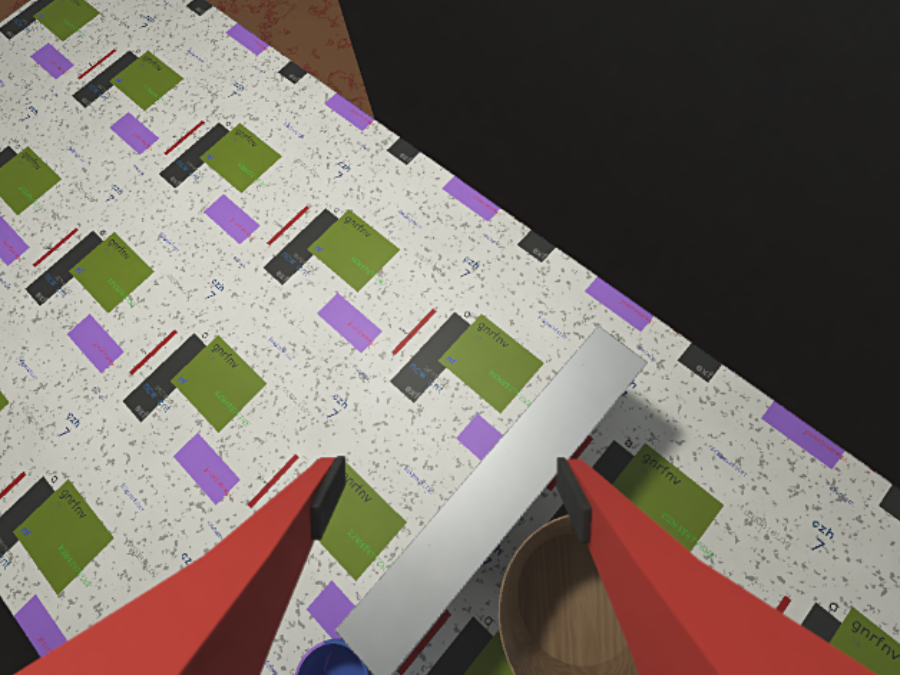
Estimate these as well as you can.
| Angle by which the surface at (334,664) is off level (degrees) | 1° |
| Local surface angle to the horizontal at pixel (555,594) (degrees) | 0° |
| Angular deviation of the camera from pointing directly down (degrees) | 19° |
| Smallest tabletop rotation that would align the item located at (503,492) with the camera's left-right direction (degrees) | 48° |
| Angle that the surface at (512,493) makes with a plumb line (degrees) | 90° |
